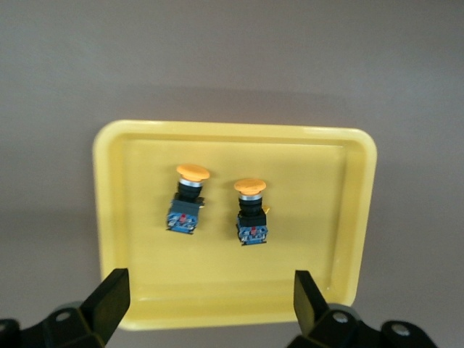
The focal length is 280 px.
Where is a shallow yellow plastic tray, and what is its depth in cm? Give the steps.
Location: (200, 279)
Edges: (98, 224), (365, 224)
Span in pixels = 365 - 98 = 267 px
True span ~ 33.3 cm
Distance = focal length * true span / span in pixels = 280 * 33.3 / 267 = 34.9 cm
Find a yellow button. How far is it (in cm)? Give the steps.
Location: (193, 173)
Edges: (179, 172), (209, 172)
Span in pixels = 209 - 179 = 30 px
True span ~ 3.7 cm
Distance = focal length * true span / span in pixels = 280 * 3.7 / 30 = 34.5 cm
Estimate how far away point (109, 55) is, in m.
0.312
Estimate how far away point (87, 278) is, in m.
0.364
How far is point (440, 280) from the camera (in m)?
0.437
